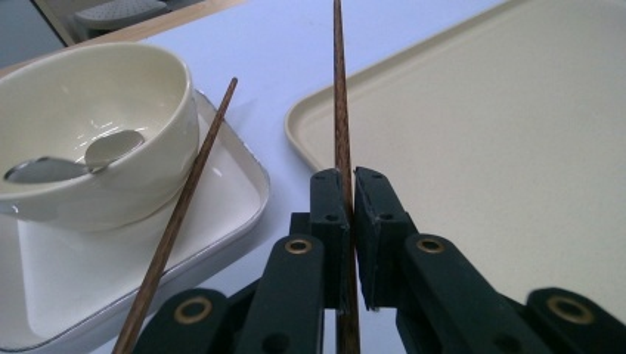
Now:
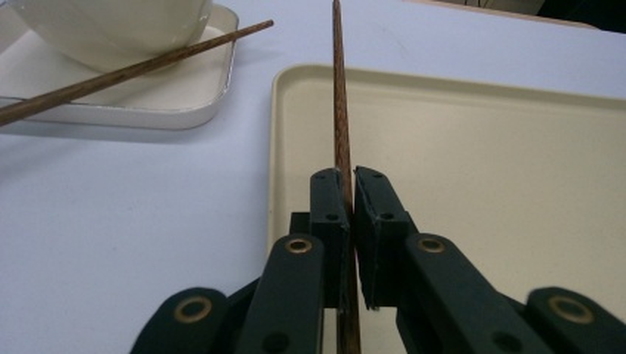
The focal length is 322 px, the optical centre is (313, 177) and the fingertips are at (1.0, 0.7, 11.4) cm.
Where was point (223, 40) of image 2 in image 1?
[217, 125]
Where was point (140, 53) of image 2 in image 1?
[172, 187]
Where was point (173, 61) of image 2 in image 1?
[200, 174]
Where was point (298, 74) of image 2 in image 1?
[303, 109]
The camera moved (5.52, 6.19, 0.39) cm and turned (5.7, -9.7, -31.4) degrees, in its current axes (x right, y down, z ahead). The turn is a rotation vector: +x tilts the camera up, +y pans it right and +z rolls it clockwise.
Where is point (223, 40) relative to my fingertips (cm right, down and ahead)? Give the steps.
Same point in image 1: (217, 125)
Lens distortion: small
Corrected for the turn = (217, 125) rotated by (-5.7, 9.7, 31.4) degrees = (303, 131)
Shift in y = 131 − 40 = 91 px
Pixels from centre = 131 − 177 = -46 px
Depth = (focal length × move down − pixels from centre × move ahead) ÷ shift = (322 × 6.19 − (-46) × 0.39) ÷ 91 = (1993.18 − (-17.94)) ÷ 91 = 2011.12 ÷ 91 = 22.1 cm
Right of the camera = (x − centre x) × depth ÷ focal length = (223 − 313) × 22.1 ÷ 322 = -6.2 cm
Down from the camera = (y − centre y) × depth ÷ focal length = (40 − 177) × 22.1 ÷ 322 = -9.4 cm
From the fingertips = (right, down, depth) − fingertips = (-6.2, -9.4, 22.1) − (1.0, 0.7, 11.4) = (-7.2, -10.1, 10.7) cm
Between the fingers? no
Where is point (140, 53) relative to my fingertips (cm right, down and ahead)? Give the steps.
Same point in image 1: (172, 187)
Lens distortion: small
Corrected for the turn = (172, 187) rotated by (-5.7, 9.7, 31.4) degrees = (237, 160)
Shift in y = 160 − 53 = 107 px
Pixels from centre = 160 − 177 = -17 px
Depth = (focal length × move down − pixels from centre × move ahead) ÷ shift = (322 × 6.19 − (-17) × 0.39) ÷ 107 = (1993.18 − (-6.63)) ÷ 107 = 1999.81 ÷ 107 = 18.7 cm
Right of the camera = (x − centre x) × depth ÷ focal length = (140 − 313) × 18.7 ÷ 322 = -10.0 cm
Down from the camera = (y − centre y) × depth ÷ focal length = (53 − 177) × 18.7 ÷ 322 = -7.2 cm
From the fingertips = (right, down, depth) − fingertips = (-10.0, -7.2, 18.7) − (1.0, 0.7, 11.4) = (-11.0, -7.9, 7.3) cm
Between the fingers? no
